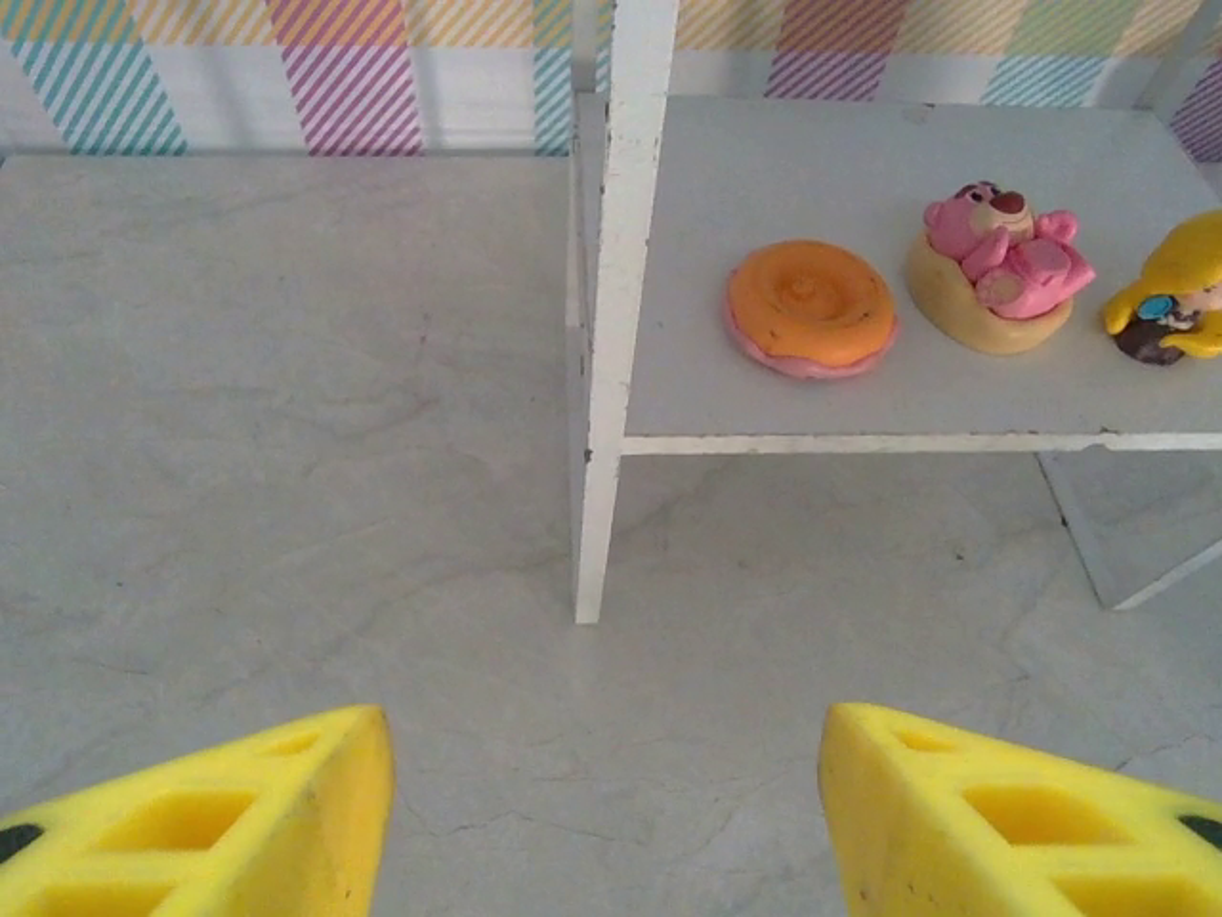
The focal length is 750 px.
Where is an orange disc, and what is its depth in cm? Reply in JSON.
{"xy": [808, 300], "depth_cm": 26.1}
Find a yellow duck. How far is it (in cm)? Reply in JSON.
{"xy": [1165, 316], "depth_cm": 26.2}
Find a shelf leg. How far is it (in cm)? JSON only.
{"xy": [1075, 516], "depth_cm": 42.7}
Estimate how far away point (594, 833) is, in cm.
32.6
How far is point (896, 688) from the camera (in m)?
0.369
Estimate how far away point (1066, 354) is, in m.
0.274
